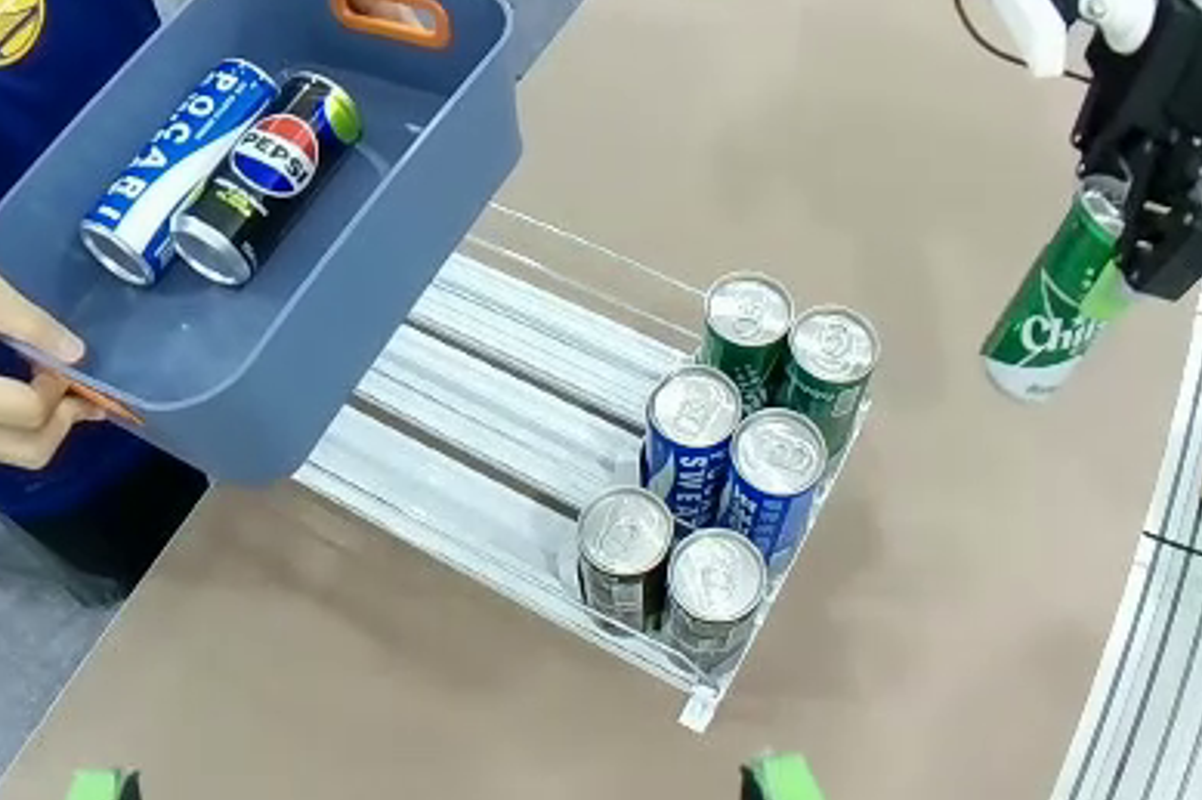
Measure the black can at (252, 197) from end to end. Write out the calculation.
Real span ≈ 12.8 cm
Edges: (195, 271), (339, 85)
Span in pixels = √((339 - 195)² + (271 - 85)²) = 235 px
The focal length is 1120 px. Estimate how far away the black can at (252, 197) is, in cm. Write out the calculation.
Depth = focal length × real span / span in pixels = 1120 × 12.8 / 235 = 61.0 cm
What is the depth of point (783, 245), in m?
0.804
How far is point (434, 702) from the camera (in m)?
0.685
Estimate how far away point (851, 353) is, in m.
0.599
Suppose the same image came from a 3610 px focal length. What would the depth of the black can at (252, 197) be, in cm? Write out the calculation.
Depth = focal length × real span / span in pixels = 3610 × 12.8 / 235 = 196.6 cm
